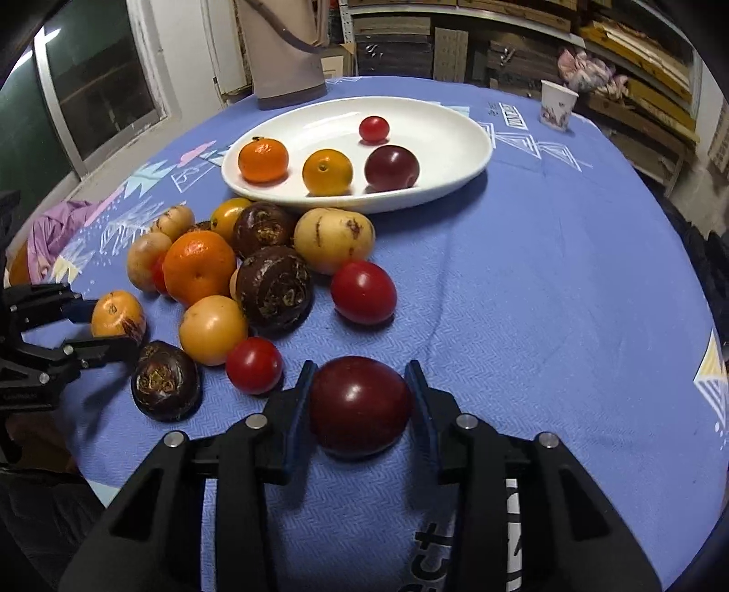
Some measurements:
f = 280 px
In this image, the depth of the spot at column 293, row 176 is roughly twenty-three centimetres.
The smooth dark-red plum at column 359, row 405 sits nine centimetres from the camera.
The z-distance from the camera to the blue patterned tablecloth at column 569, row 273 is fifteen centimetres.
